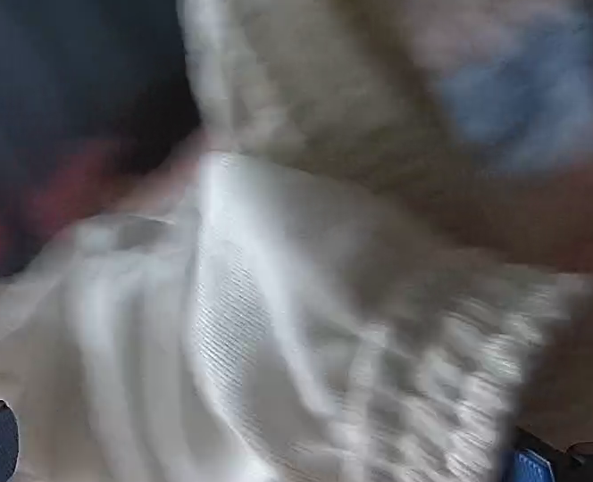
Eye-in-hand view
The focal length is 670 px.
I want to know how far point [59, 170] is from the camera. Answer in a sentence.
Seen from the camera, point [59, 170] lies at a depth of 1.54 m.
How far is point [123, 12] from where the picture was taken? Answer in a sentence.
The camera is separated from point [123, 12] by 1.69 m.
Can you tell how far point [34, 0] is from the camera? Answer in a sentence.
Along the camera's viewing axis, point [34, 0] is 1.59 m out.
Estimate the distance from the camera to point [66, 28]. Answer in a sentence.
Looking through the camera, point [66, 28] is about 1.64 m away.
Is it more than 4 m from the camera to point [9, 190]? Yes or no?
No
Give me the direct distance from point [4, 90] to point [123, 12]. Answer in a sentence.
A string stretched from point [4, 90] to point [123, 12] would measure 0.38 m.
Give me the depth of point [4, 90]. Answer in a sentence.
The z-distance from the camera to point [4, 90] is 1.59 m.
Next, the distance between point [34, 0] and point [66, 28]. Answer in a sentence.
A straight line from point [34, 0] to point [66, 28] would be 0.12 m long.
